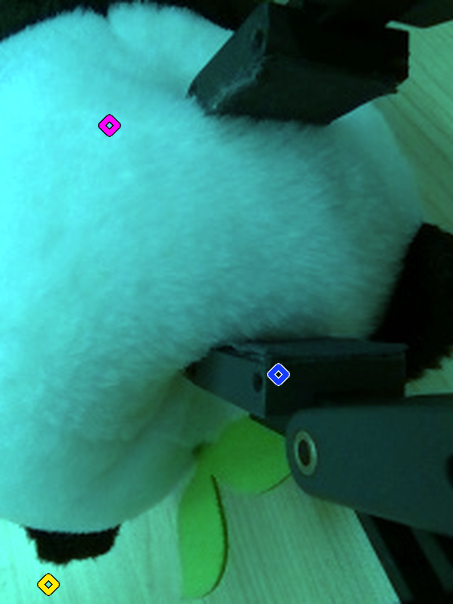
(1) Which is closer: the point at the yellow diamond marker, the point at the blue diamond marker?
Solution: The point at the blue diamond marker.
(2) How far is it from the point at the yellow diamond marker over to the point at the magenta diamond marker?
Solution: 7.9 inches.
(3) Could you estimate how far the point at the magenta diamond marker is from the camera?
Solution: 3.5 inches.
